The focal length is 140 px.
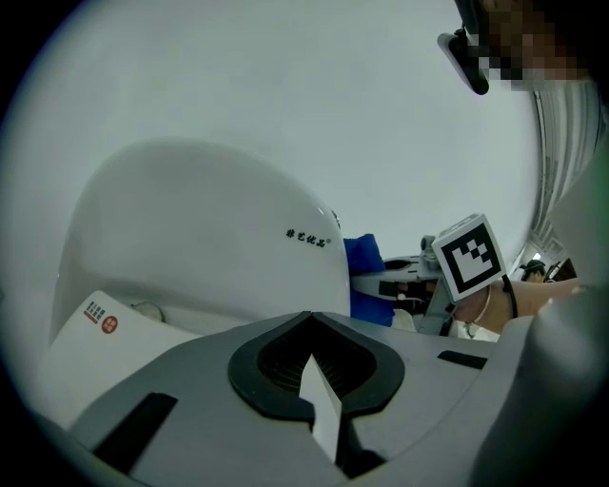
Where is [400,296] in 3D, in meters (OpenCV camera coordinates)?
(0.121, 0.069, 0.160)

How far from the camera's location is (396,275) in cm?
16.8

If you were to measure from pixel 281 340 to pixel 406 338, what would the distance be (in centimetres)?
7.2

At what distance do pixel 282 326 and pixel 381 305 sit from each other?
17.1 cm

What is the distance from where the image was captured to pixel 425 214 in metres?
0.527

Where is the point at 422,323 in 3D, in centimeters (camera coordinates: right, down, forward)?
(15.1, 10.6, 14.2)

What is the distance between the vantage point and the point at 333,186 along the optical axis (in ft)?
1.431

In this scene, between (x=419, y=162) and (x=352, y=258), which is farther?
(x=419, y=162)

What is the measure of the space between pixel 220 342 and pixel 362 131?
1.692 ft

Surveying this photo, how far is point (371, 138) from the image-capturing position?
35.2 cm

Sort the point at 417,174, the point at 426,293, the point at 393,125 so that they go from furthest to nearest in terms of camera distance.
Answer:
1. the point at 417,174
2. the point at 393,125
3. the point at 426,293

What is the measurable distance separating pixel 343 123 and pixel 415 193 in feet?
1.248

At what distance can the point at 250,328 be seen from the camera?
7.9cm

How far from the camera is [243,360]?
0.049 m

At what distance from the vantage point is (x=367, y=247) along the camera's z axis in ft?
0.686

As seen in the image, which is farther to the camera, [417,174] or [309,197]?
[417,174]

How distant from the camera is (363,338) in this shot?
67mm

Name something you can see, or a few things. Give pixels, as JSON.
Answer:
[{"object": "tank", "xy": [190, 228]}]
